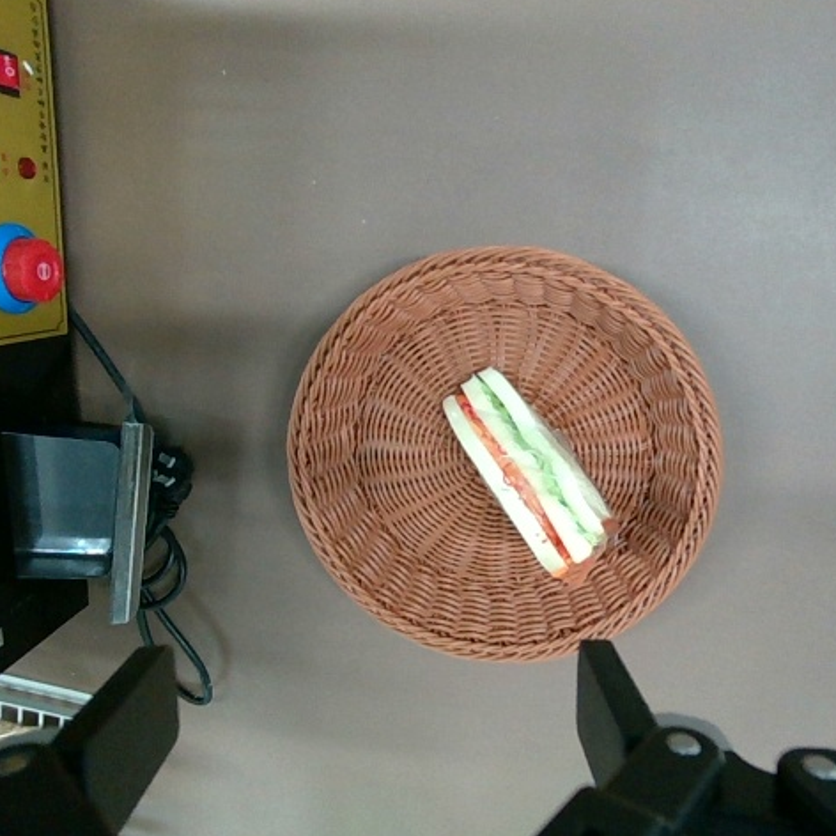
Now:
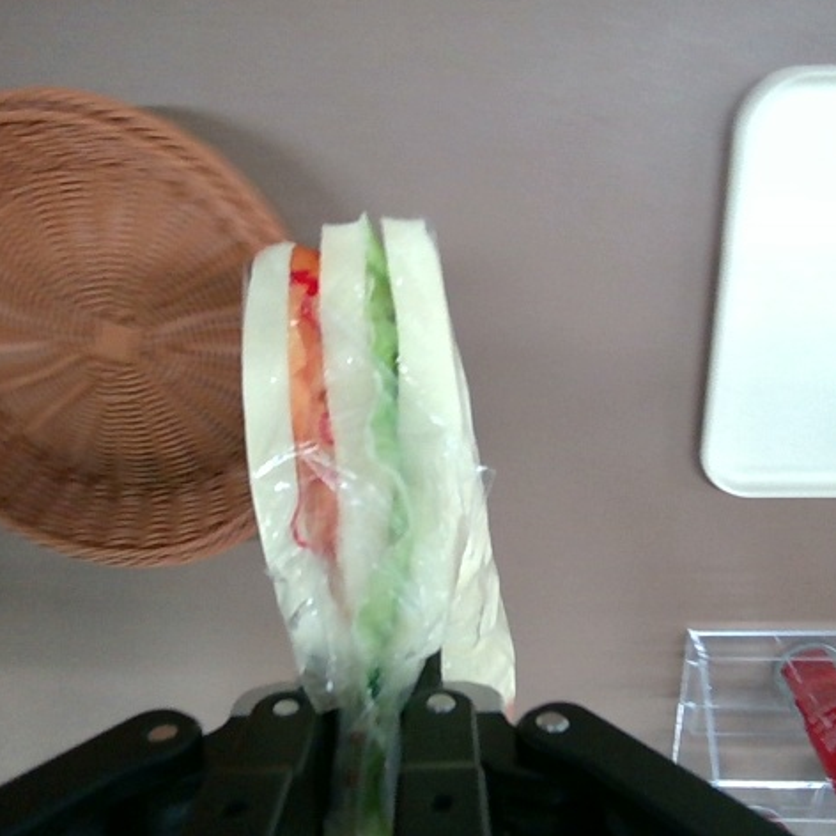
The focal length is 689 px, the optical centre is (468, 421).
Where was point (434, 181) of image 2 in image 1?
[811, 348]
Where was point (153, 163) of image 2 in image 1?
[586, 310]
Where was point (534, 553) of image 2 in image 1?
[825, 685]
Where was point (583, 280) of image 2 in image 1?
out of view
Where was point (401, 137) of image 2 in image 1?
[790, 309]
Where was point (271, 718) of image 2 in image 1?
on the gripper
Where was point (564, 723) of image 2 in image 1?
on the gripper
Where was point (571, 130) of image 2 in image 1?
out of view
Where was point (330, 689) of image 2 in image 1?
on the gripper
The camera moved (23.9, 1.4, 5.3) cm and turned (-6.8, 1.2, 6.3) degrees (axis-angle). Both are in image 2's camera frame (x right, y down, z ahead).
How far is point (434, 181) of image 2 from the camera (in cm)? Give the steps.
Same point in image 1: (811, 348)
Lens distortion: small
With the camera's turn undone = (811, 348) rotated by (6.8, -1.2, -6.3) degrees = (786, 228)
Parallax in x = 786 - 434 = 352 px
Pixels from centre = 786 - 468 = 318 px
Depth = (focal length * move right - pixels from centre * move ahead) / parallax = (689 * 23.9 - 318 * 5.3) / 352 = (16467.1 - 1685.4) / 352 = 14781.7 / 352 = 42.0 cm
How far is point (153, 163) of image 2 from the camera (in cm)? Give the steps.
Same point in image 1: (586, 310)
Lens distortion: small
With the camera's turn undone = (586, 310) rotated by (6.8, -1.2, -6.3) degrees = (557, 213)
Parallax in x = 557 - 153 = 404 px
Pixels from centre = 557 - 468 = 89 px
Depth = (focal length * move right - pixels from centre * move ahead) / parallax = (689 * 23.9 - 89 * 5.3) / 404 = (16467.1 - 471.7) / 404 = 15995.4 / 404 = 39.6 cm
